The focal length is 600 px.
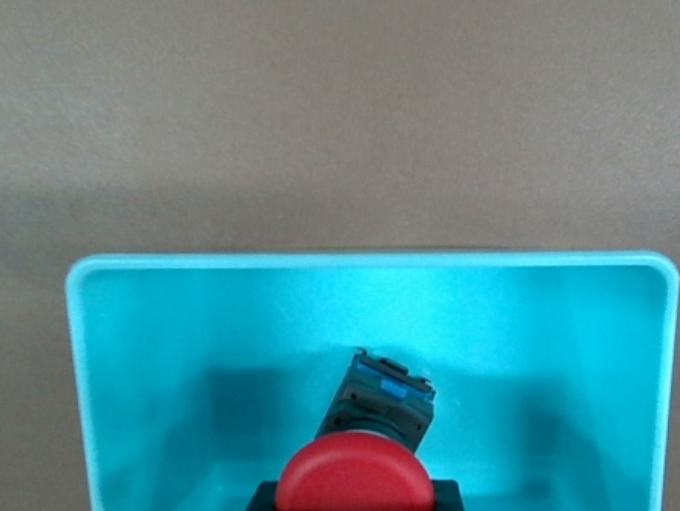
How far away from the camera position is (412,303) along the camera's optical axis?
212 mm

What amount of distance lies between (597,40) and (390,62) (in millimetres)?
69

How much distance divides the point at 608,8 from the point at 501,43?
0.121 feet

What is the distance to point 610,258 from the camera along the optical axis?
14.2 centimetres

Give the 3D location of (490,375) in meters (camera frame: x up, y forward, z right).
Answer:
(-0.044, 0.213, 0.055)

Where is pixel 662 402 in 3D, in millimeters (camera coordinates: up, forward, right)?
(-36, 136, 78)

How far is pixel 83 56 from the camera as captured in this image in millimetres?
210

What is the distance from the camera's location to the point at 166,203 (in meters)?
0.21

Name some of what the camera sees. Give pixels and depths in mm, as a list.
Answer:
- red button [358,507]: 137 mm
- blue bin [132,422]: 169 mm

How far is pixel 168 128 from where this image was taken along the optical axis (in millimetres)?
210

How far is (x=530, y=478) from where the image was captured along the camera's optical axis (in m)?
0.21

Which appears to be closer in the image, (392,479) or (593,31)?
(392,479)

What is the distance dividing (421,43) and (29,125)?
0.14 m

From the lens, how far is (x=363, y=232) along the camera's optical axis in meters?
0.21

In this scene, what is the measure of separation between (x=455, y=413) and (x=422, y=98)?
0.11 metres

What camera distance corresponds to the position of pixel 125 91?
210mm

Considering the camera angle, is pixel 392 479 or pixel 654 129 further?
pixel 654 129
